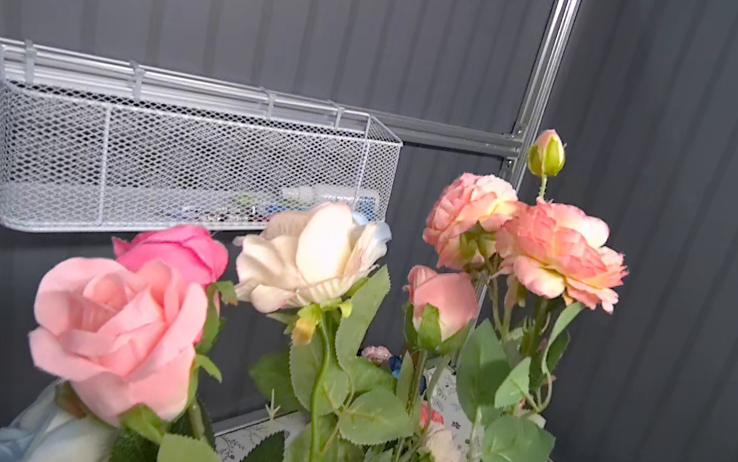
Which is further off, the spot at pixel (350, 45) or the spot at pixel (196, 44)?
the spot at pixel (350, 45)
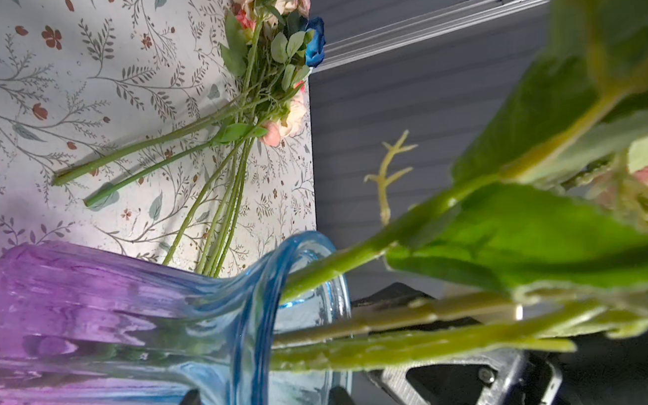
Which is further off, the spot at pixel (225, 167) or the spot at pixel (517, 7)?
the spot at pixel (517, 7)
